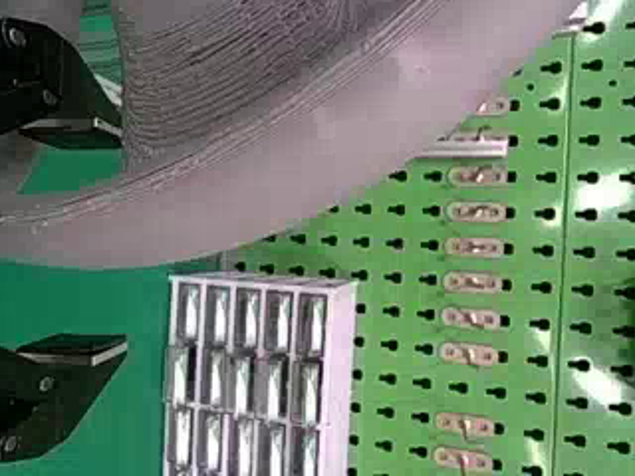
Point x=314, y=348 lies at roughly 19.5 in from the camera.
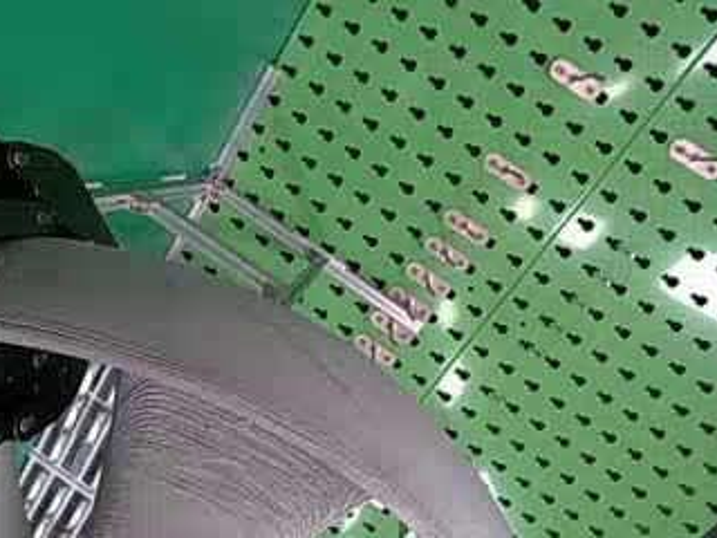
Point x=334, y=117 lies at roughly 29.3 in from the camera.
